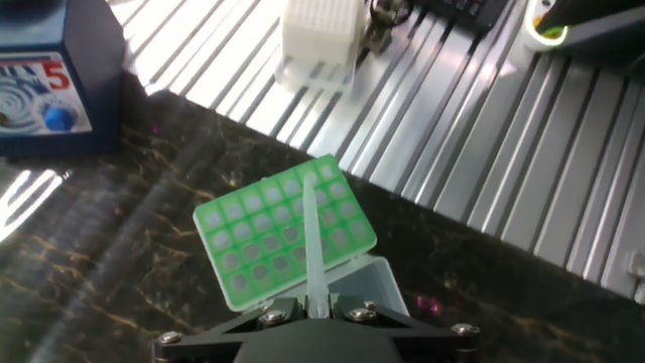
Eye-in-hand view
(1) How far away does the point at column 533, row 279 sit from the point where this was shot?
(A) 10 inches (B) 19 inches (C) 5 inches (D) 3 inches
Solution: (B)
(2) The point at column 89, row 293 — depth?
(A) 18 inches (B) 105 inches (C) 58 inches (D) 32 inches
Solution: (A)
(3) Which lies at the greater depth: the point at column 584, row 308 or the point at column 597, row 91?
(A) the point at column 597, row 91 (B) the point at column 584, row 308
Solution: (A)
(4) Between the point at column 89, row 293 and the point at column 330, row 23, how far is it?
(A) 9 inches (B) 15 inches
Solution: (B)
